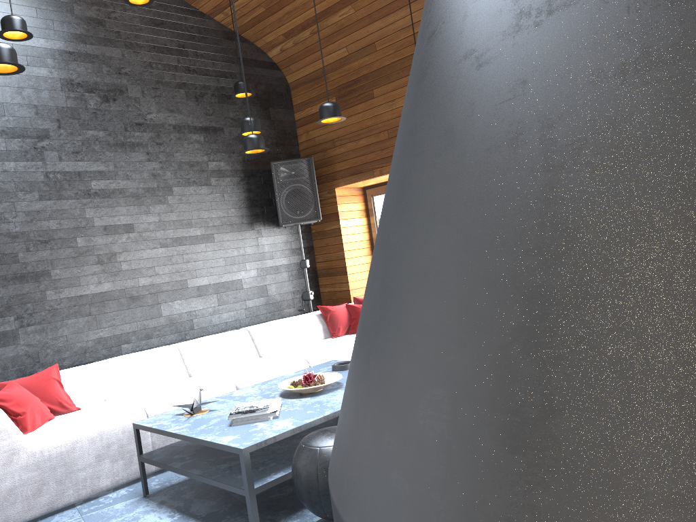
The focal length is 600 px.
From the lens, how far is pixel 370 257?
705 centimetres

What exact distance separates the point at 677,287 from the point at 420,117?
1.22ft

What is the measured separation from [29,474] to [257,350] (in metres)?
2.21

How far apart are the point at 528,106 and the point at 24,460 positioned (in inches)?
141

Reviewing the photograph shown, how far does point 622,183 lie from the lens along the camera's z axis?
1.52 ft

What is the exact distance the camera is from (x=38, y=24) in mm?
5177

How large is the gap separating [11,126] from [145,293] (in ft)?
5.86

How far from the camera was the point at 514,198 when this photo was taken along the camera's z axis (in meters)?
0.53

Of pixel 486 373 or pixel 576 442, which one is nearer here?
pixel 576 442

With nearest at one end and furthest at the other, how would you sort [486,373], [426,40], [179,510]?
[486,373] < [426,40] < [179,510]

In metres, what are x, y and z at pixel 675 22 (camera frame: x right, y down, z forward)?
(0.26, -0.18, 0.47)

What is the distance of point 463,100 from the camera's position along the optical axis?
24.5 inches

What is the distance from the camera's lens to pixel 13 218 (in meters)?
4.91

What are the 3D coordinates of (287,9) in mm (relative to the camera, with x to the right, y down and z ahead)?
(-612, -2543, 6134)

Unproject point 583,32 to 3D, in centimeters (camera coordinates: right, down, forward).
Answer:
(20, -20, 52)

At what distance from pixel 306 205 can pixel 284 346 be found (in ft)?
5.50

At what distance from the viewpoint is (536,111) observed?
21.1 inches

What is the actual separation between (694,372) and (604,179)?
158 millimetres

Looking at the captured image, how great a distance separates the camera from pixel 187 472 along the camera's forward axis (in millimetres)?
3079

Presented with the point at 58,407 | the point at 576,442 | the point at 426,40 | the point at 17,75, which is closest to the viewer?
the point at 576,442

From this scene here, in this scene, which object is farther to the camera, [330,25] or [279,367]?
[330,25]

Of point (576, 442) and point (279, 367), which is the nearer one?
point (576, 442)

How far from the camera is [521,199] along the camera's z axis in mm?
526
